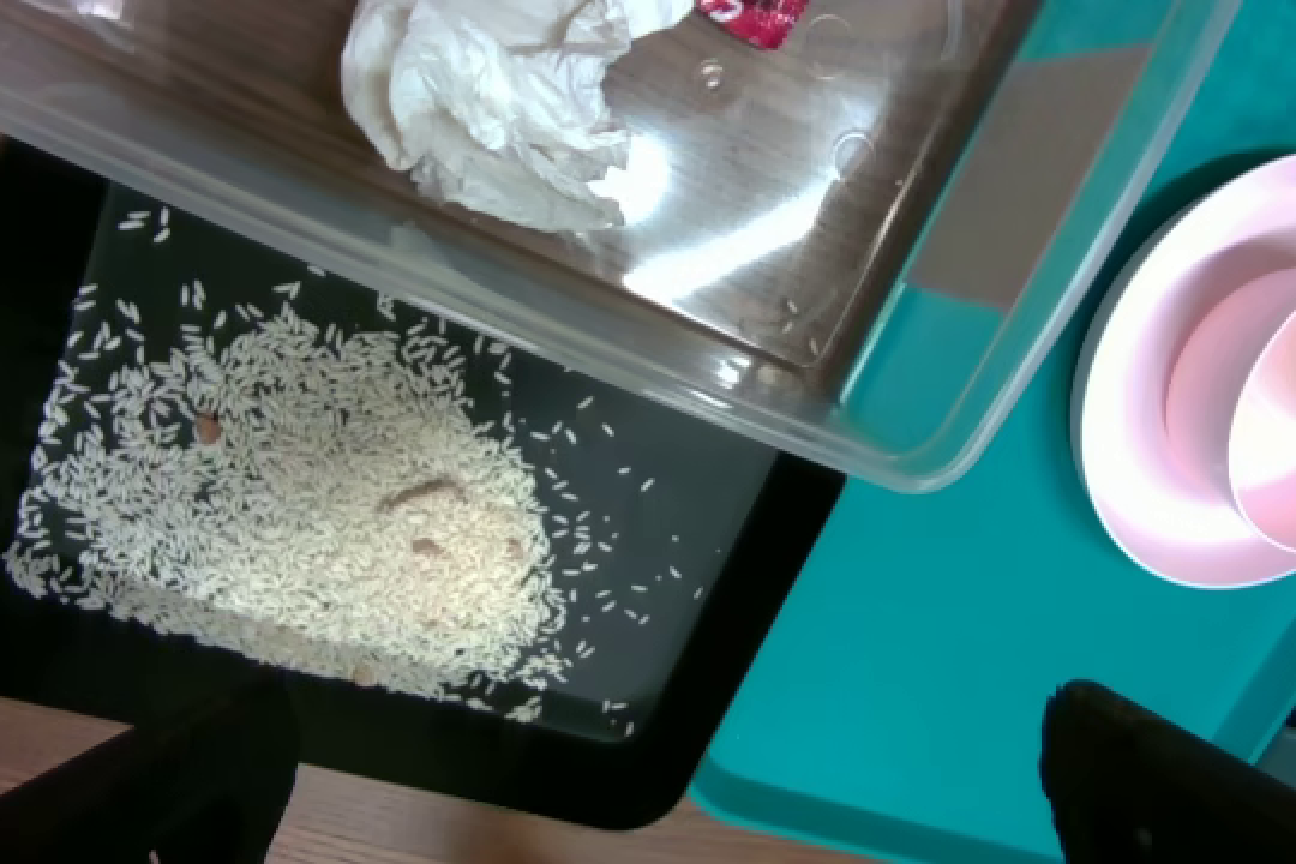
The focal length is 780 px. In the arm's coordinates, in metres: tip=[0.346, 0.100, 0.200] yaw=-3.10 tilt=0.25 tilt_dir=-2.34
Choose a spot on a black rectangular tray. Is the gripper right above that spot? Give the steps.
Black rectangular tray: at (13, 646)
Going straight down, the gripper lands at: (572, 372)
Error right in the picture ≈ -0.201 m
Error up in the picture ≈ -0.094 m
Picture right, in the arm's axes = (cos(yaw), sin(yaw)) = (cos(-3.10), sin(-3.10)) = (-0.999, -0.042)
Picture up, in the arm's axes = (-sin(yaw), cos(yaw)) = (0.042, -0.999)
Move = error right · picture right + error up · picture up = -0.201 · (-0.999, -0.042) + (-0.094) · (0.042, -0.999) = (0.197, 0.102) m
Target = tip + move = (0.346, 0.100) + (0.197, 0.102) = (0.543, 0.202) m
Length of the move = √(0.197² + 0.102²) = 0.222 m
Lined up (within 0.02 m)? 0.222 ≥ 0.02, so no
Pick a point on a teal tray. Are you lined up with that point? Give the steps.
Teal tray: at (973, 601)
Going straight down, the gripper lands at: (572, 372)
Error right in the picture ≈ 0.178 m
Error up in the picture ≈ -0.110 m
Picture right, in the arm's axes = (cos(yaw), sin(yaw)) = (cos(-3.10), sin(-3.10)) = (-0.999, -0.042)
Picture up, in the arm's axes = (-sin(yaw), cos(yaw)) = (0.042, -0.999)
Move = error right · picture right + error up · picture up = 0.178 · (-0.999, -0.042) + (-0.110) · (0.042, -0.999) = (-0.182, 0.102) m
Target = tip + move = (0.346, 0.100) + (-0.182, 0.102) = (0.164, 0.202) m
Length of the move = √((-0.182)² + 0.102²) = 0.209 m
Lined up (within 0.02 m)? 0.209 ≥ 0.02, so no
